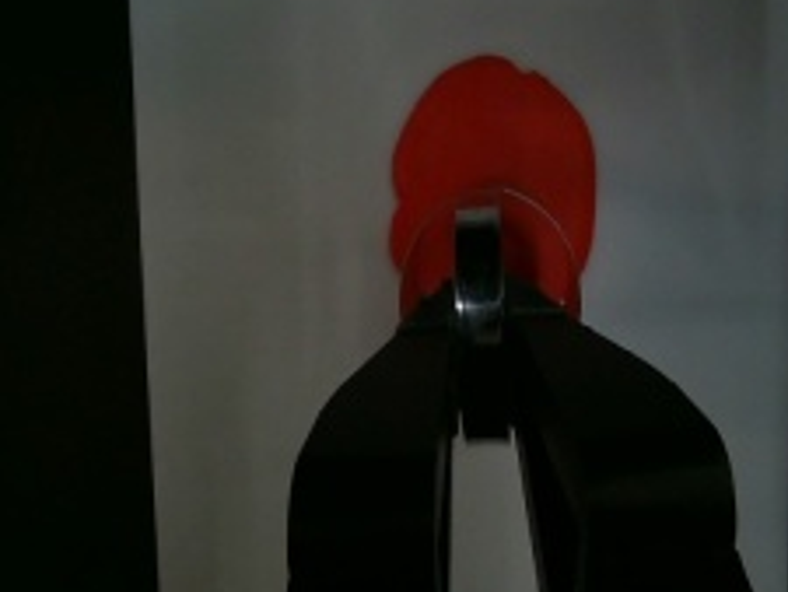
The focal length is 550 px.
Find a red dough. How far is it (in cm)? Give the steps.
Pixel: (488, 131)
Endpoints: (397, 185), (593, 185)
Apparent span = 593 - 397 = 196 px
Real span ≈ 8.0 cm
Depth = focal length × real span / apparent span = 550 × 8.0 / 196 = 22.4 cm
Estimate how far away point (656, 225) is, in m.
0.23
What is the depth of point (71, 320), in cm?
23.4
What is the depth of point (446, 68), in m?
0.22
